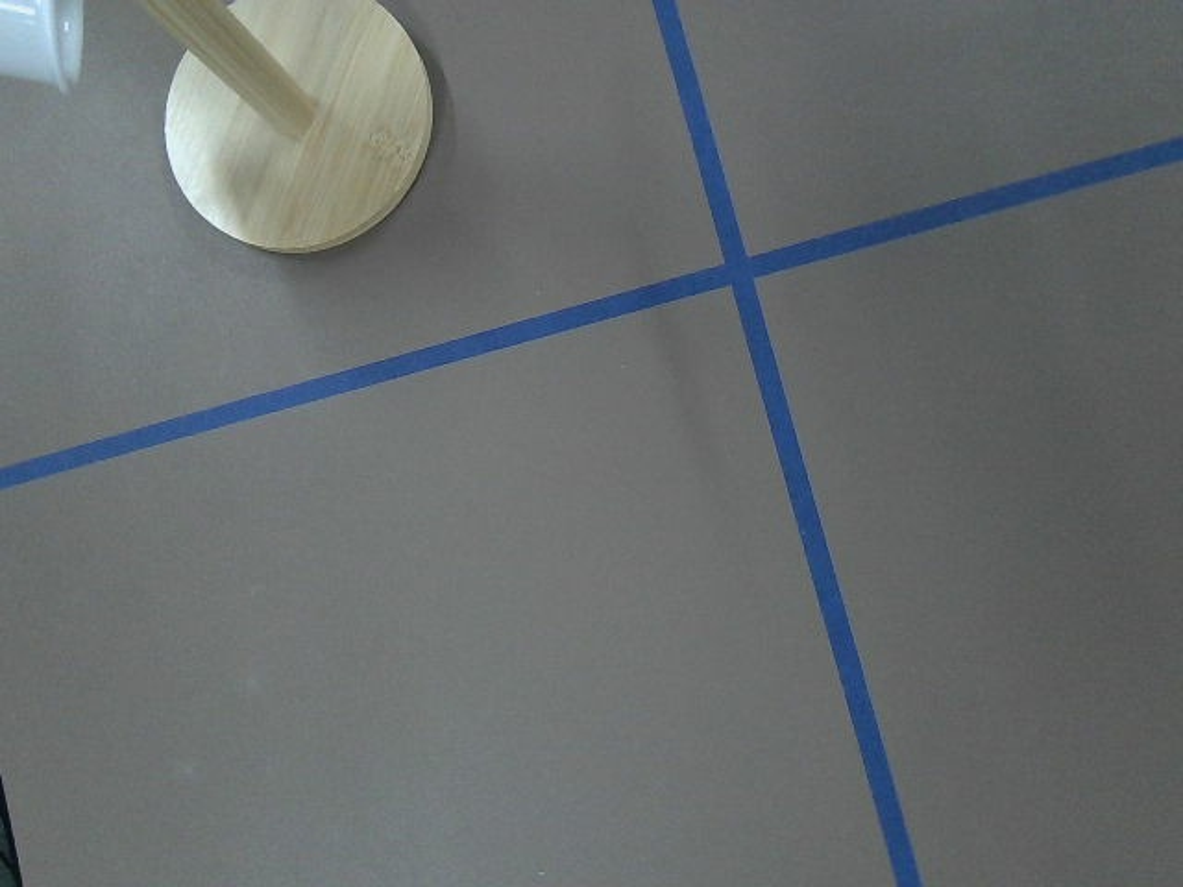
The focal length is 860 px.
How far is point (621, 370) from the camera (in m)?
0.388
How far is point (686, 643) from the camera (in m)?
0.379
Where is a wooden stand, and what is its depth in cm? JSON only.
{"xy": [298, 119], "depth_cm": 38.7}
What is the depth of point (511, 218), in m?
0.398
